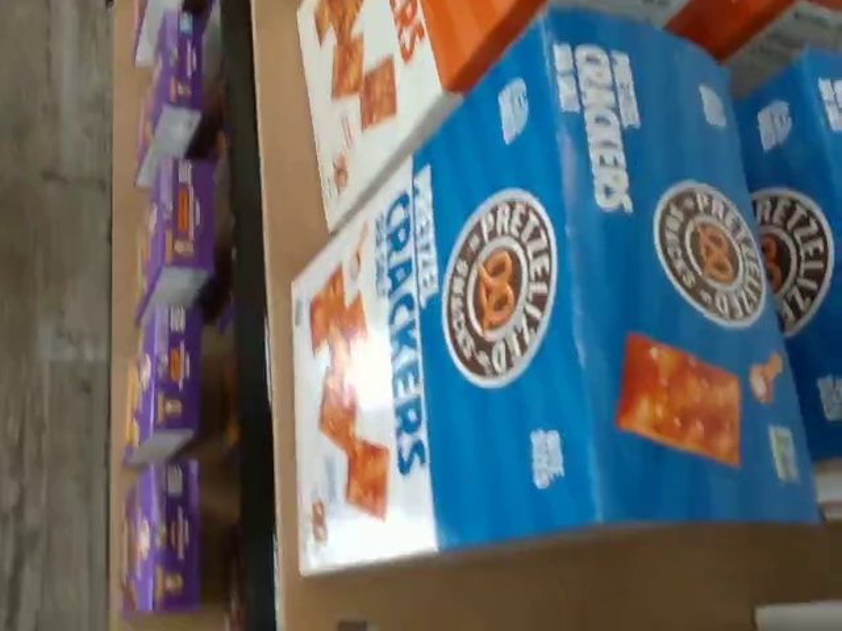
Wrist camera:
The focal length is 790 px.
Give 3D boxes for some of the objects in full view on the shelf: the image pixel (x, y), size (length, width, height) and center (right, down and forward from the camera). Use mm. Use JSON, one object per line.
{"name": "blue pretzel cracker box", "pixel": [555, 314], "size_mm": [140, 69, 220], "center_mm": [17, 21, 295]}

